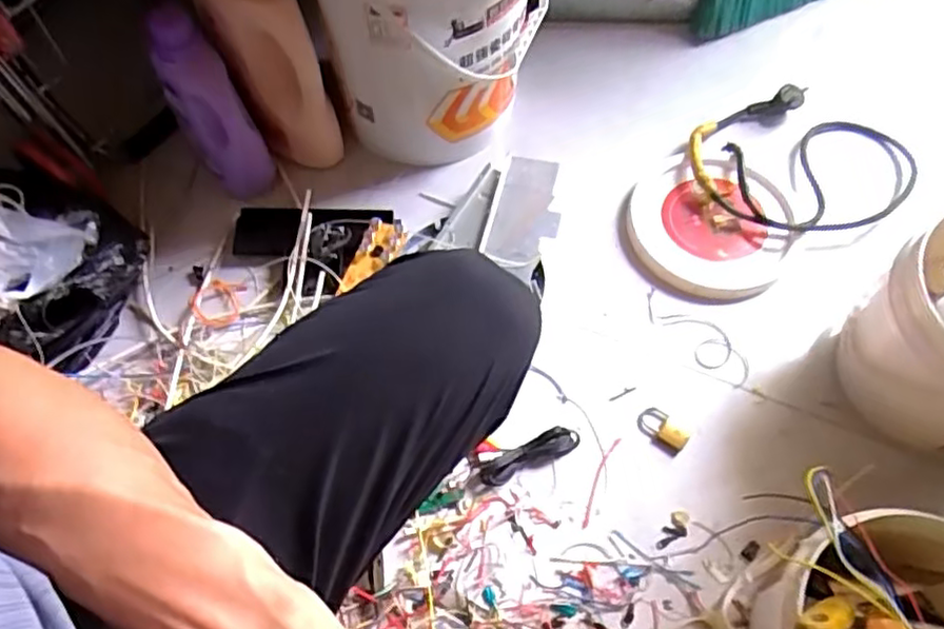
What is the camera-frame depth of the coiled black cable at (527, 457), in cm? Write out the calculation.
Opposite edges: (477, 482), (577, 432)
True size across the line of sight: about 13.1 cm
Apparent size = sqrt((577 - 477)^2 + (482 - 432)^2) = 112 px
Focal length: about 690 px
Depth = focal length * true size / apparent size = 690 * 13.1 / 112 = 80.7 cm
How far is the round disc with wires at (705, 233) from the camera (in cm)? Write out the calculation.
Opposite edges: (626, 244), (790, 244)
True size across the line of sight: about 22.3 cm
Apparent size = 790 - 626 = 164 px
Depth = focal length * true size / apparent size = 690 * 22.3 / 164 = 93.8 cm
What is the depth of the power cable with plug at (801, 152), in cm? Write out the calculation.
Opposite edges: (699, 124), (880, 221)
True size across the line of sight: about 28.4 cm
Apparent size = sqrt((880 - 699)^2 + (221 - 124)^2) = 205 px
Depth = focal length * true size / apparent size = 690 * 28.4 / 205 = 95.6 cm
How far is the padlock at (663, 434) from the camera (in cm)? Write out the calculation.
Opposite edges: (640, 413), (683, 449)
True size across the line of sight: about 6.7 cm
Apparent size = sqrt((683 - 640)^2 + (449 - 413)^2) = 56 px
Depth = focal length * true size / apparent size = 690 * 6.7 / 56 = 82.6 cm
